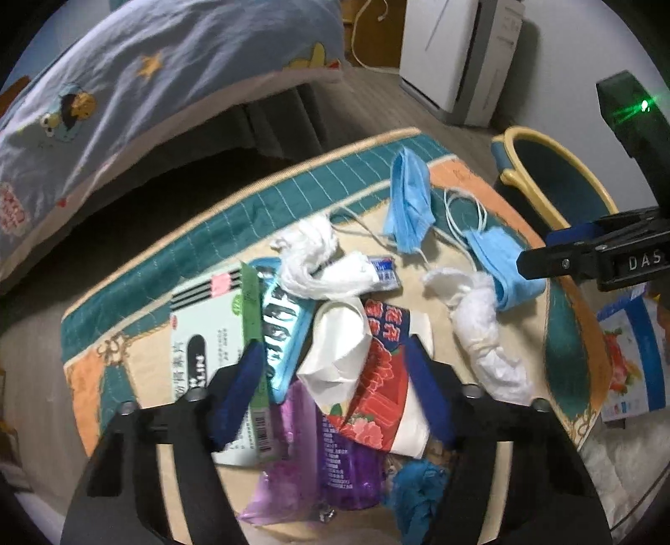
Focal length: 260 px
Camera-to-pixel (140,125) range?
9.6 inches.
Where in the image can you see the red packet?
(383,377)
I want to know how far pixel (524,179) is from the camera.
8.3 inches.
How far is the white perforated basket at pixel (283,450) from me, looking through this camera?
White perforated basket not found.
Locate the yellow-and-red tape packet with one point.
Not visible.
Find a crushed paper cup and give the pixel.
(339,353)
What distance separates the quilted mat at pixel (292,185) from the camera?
9.2 inches.
